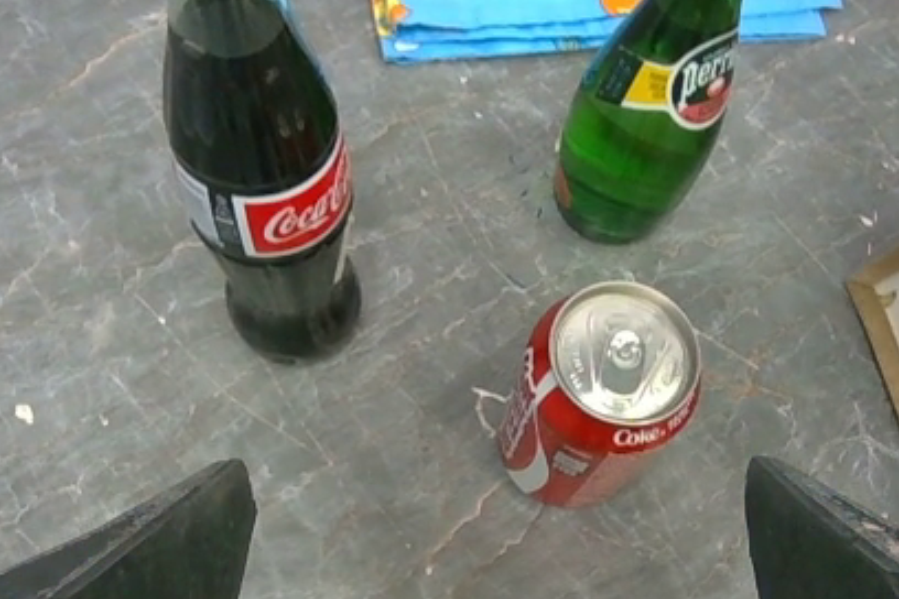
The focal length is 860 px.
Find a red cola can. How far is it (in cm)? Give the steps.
Location: (604, 395)
Edge pixels: (522, 370), (686, 424)
Size in the image = √((686 − 522)² + (424 − 370)²) = 173 px
Actual size ≈ 6.0 cm
Depth = focal length × actual size / size in the image = 860 × 6.0 / 173 = 29.8 cm
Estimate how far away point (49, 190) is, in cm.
42.0
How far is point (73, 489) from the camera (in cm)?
37.0
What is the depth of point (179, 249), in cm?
41.7
